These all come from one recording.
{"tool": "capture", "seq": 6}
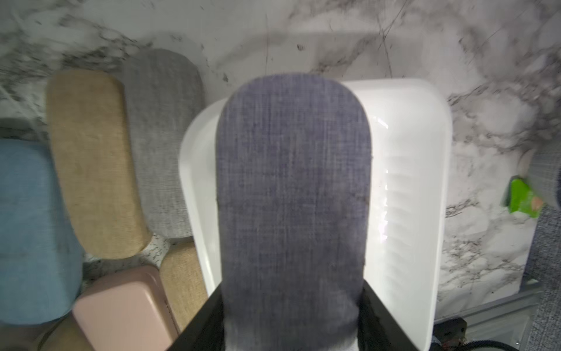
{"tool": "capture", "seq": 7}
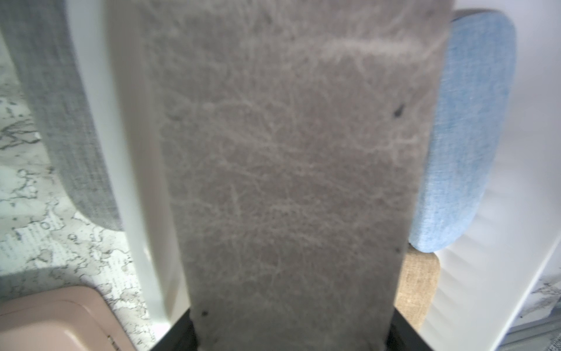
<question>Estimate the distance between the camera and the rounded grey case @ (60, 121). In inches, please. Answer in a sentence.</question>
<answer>The camera is 3.0 inches from the rounded grey case @ (60, 121).</answer>
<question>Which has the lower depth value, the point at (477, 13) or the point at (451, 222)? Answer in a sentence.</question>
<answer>The point at (477, 13) is nearer.</answer>
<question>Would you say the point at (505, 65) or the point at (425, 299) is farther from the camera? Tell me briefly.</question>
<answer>Looks like the point at (425, 299).</answer>
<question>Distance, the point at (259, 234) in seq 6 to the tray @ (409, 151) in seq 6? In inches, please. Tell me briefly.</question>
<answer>Around 8.7 inches.</answer>
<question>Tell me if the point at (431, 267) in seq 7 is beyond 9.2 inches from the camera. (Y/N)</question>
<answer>N</answer>
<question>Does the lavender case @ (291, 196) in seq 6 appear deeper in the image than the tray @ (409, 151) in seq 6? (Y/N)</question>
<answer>N</answer>
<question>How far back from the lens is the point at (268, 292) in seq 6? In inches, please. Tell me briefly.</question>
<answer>Close to 2.5 inches.</answer>
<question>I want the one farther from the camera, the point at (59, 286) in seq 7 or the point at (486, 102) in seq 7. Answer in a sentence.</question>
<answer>The point at (59, 286) in seq 7, it's more distant.</answer>
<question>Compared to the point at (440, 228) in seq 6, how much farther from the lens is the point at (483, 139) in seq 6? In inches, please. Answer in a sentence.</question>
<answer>The point at (483, 139) in seq 6 is 3.0 inches farther back.</answer>
